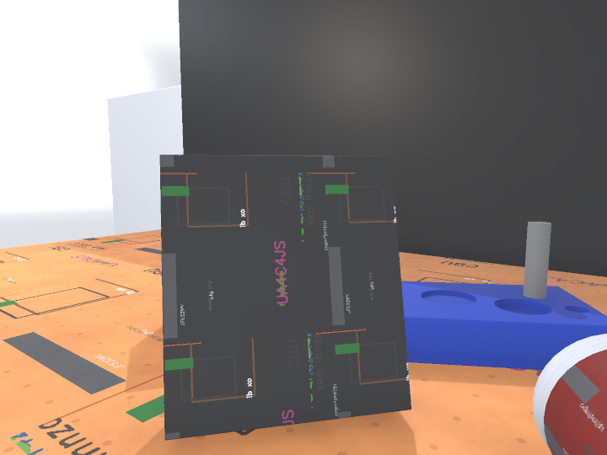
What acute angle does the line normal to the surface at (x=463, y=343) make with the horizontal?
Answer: 0 deg
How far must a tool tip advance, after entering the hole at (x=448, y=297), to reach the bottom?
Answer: 0.5 cm
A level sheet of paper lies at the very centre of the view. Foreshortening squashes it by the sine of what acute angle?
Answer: 7 deg
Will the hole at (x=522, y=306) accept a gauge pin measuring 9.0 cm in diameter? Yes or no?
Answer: no
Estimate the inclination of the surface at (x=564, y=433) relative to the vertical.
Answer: 7 deg
